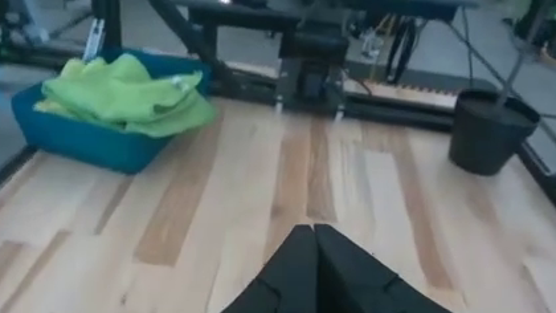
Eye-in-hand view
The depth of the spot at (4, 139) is 78.4 inches.
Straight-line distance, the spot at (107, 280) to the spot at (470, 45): 167.8 inches.
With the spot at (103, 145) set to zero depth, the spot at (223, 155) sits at 3.4 inches.
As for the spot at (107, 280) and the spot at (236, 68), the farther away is the spot at (236, 68).
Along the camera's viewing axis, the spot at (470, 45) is 158.5 inches out.
